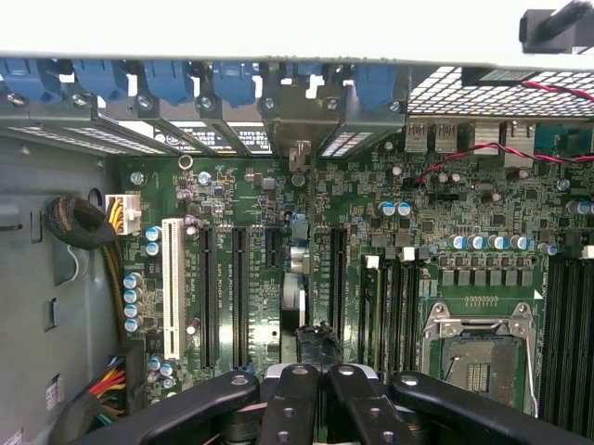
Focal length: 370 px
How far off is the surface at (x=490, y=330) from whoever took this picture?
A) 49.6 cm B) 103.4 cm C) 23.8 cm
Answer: C
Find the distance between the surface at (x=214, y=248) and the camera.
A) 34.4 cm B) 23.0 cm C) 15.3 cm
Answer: B
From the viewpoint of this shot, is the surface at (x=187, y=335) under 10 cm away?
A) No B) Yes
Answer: A
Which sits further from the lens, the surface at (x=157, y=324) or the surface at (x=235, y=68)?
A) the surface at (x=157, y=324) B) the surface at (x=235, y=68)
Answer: A
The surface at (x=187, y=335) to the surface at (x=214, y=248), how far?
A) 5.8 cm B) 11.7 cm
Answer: A
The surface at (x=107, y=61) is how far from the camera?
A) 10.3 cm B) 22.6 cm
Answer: A
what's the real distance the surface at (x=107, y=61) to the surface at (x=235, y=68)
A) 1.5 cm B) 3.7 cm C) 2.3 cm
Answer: B
